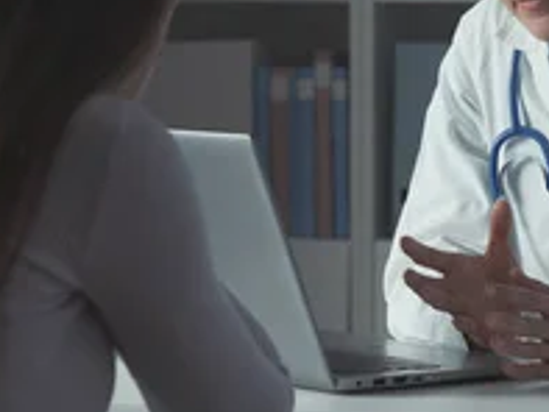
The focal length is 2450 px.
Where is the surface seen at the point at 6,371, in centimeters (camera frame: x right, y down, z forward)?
(-17, 11, 160)

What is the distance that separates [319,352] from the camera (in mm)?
2225

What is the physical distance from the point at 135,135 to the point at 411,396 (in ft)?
2.30

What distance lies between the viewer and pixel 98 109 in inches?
63.3

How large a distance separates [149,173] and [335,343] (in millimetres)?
875

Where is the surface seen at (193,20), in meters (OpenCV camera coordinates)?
(-0.16, -0.36, 4.73)

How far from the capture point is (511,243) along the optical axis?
9.05ft

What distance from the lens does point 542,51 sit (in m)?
2.74

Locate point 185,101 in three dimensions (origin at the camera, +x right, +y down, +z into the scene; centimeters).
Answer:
(-16, -19, 450)

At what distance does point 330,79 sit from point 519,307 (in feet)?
7.09

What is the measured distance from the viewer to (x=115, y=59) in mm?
1596

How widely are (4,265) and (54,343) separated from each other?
0.08 metres

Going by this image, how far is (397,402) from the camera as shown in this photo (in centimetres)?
220

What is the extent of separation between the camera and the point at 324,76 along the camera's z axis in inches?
174

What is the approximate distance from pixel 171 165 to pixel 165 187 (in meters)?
0.02

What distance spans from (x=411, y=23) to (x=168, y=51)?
18.6 inches

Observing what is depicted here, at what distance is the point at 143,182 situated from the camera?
1.60 meters

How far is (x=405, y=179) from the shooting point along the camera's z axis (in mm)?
4454
